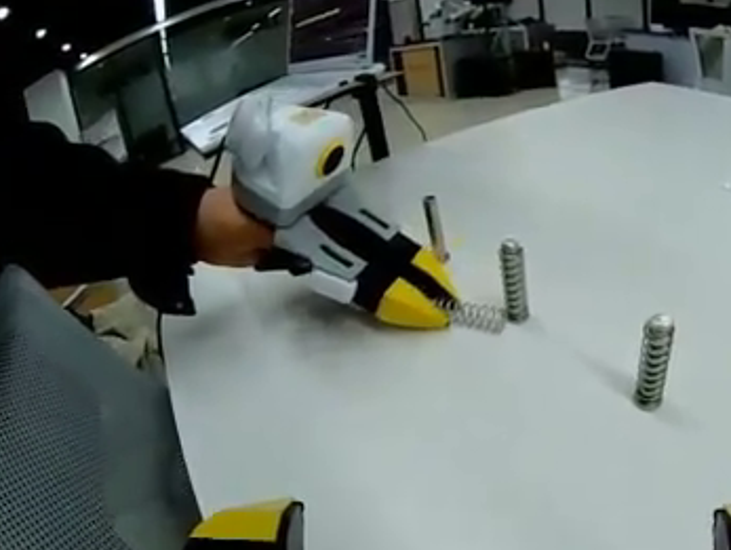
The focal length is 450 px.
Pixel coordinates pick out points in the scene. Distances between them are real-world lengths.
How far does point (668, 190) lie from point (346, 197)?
342 mm

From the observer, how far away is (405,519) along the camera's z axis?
19.3cm

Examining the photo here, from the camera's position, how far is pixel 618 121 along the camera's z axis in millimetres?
645

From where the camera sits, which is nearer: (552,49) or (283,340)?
(283,340)

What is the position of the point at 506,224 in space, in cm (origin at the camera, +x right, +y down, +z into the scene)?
(13.3, -5.0, 41.1)

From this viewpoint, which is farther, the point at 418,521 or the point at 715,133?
the point at 715,133

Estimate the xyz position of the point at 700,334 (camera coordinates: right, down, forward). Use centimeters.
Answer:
(21.0, 3.5, 22.4)

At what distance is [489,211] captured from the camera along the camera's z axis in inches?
17.47

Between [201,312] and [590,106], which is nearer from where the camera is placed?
[201,312]

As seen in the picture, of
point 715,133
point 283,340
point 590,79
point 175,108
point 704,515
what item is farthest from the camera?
point 175,108

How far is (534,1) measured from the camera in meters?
4.986

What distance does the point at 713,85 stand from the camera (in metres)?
1.726

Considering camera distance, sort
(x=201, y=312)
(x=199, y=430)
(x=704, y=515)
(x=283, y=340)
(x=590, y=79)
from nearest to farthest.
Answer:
(x=704, y=515) → (x=199, y=430) → (x=283, y=340) → (x=201, y=312) → (x=590, y=79)

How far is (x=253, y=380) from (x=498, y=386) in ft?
0.589

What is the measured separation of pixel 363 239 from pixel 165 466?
8.73 inches

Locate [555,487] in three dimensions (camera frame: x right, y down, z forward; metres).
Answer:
(0.085, 0.101, 0.180)

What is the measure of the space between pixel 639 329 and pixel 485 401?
0.114m

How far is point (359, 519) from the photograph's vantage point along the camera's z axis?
0.201 m

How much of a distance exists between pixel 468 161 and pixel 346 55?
0.783ft

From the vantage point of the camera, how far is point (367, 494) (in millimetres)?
213

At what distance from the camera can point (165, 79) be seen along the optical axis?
16.813ft

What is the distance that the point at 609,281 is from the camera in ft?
0.972

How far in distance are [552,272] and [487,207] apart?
0.146 m
